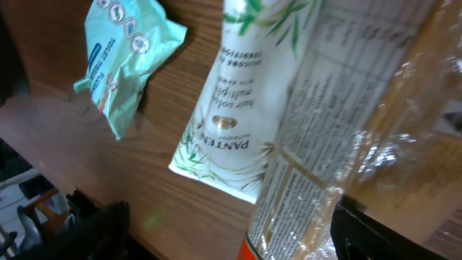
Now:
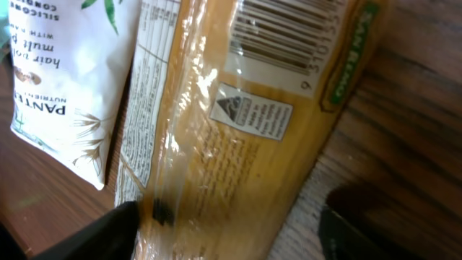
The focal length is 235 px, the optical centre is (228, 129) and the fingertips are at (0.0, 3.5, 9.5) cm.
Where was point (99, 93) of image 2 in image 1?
[276, 119]
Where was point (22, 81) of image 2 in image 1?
[220, 128]
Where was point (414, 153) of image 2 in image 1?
out of view
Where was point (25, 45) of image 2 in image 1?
[233, 96]
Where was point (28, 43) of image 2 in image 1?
[236, 93]
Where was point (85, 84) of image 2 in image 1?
[268, 115]
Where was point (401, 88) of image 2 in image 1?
out of view
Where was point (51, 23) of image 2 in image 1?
[255, 69]
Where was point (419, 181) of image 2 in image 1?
out of view
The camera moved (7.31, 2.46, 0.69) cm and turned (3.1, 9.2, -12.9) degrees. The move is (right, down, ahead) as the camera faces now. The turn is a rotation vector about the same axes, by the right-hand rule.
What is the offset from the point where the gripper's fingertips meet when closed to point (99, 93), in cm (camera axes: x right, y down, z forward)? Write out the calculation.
In image 1: (276, 119)
Lens distortion: small
Corrected for the turn = (276, 119) rotated by (-3.1, -9.2, 12.9) degrees = (238, 138)
Parallax in x = 238 − 99 = 139 px
Pixels from centre = 238 − 228 = 10 px
Depth = (focal length × move right − pixels from centre × move ahead) ÷ parallax = (235 × 7.31 − 10 × 0.69) ÷ 139 = (1717.85 − 6.9) ÷ 139 = 1710.95 ÷ 139 = 12.3 cm
Right of the camera = (x − centre x) × depth ÷ focal length = (99 − 228) × 12.3 ÷ 235 = -6.8 cm
Down from the camera = (y − centre y) × depth ÷ focal length = (93 − 129) × 12.3 ÷ 235 = -1.9 cm
Offset = (right, down, depth) − fingertips = (-6.8, -1.9, 12.3) − (0.0, 3.5, 9.5) = (-6.8, -5.4, 2.8) cm
Would closing now pinch that exact spot? no
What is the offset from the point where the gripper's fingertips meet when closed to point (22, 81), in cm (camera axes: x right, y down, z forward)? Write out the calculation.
In image 1: (220, 128)
Lens distortion: small
Corrected for the turn = (220, 128) rotated by (-3.1, -9.2, 12.9) degrees = (181, 135)
Parallax in x = 181 − 22 = 159 px
Pixels from centre = 181 − 228 = -47 px
Depth = (focal length × move right − pixels from centre × move ahead) ÷ parallax = (235 × 7.31 − (-47) × 0.69) ÷ 159 = (1717.85 − (-32.43)) ÷ 159 = 1750.28 ÷ 159 = 11.0 cm
Right of the camera ≈ -9.8 cm
Down from the camera ≈ -2.2 cm
Offset = (right, down, depth) − fingertips = (-9.8, -2.2, 11.0) − (0.0, 3.5, 9.5) = (-9.8, -5.7, 1.5) cm
Would closing now pinch that exact spot? no
